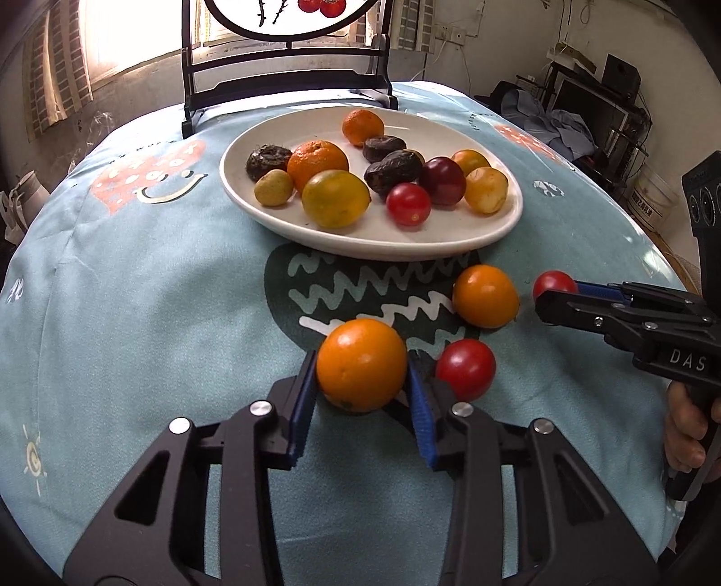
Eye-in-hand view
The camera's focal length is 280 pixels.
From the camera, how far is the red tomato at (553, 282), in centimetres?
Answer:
13 centimetres
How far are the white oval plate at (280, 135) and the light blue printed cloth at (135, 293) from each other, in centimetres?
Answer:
21 centimetres
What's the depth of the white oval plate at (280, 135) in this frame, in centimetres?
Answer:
25 centimetres
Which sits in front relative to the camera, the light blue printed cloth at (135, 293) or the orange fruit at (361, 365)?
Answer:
the orange fruit
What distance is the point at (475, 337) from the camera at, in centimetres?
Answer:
14 centimetres
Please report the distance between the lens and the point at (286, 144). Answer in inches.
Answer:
10 inches
